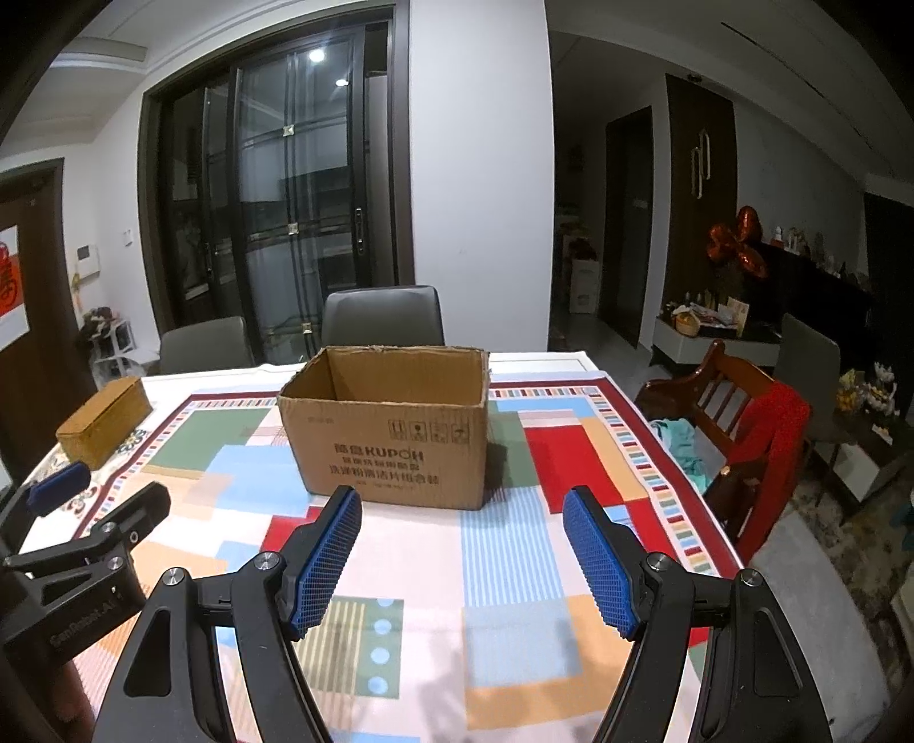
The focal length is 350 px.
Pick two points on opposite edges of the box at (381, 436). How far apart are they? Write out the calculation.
True size: about 20.5 cm
Edges: (379, 503), (385, 346)
Apparent size = sqrt((385 - 379)^2 + (503 - 346)^2) = 157 px
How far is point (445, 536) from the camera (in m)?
0.37
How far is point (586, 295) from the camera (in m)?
3.41
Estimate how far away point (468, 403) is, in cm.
48.9
